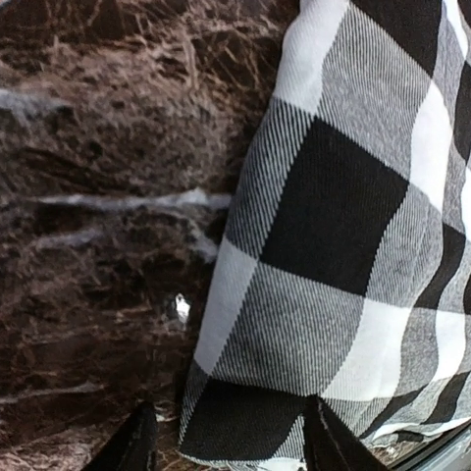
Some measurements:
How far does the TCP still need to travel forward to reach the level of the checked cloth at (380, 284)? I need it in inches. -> Estimated 0.9 in.
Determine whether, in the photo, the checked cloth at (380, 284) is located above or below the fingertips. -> The checked cloth at (380, 284) appears above the fingertips in the photo.
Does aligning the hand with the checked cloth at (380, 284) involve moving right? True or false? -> true
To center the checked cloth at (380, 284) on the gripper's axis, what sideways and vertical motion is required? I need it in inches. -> Move the gripper 1.9 in right and 1.3 in up.
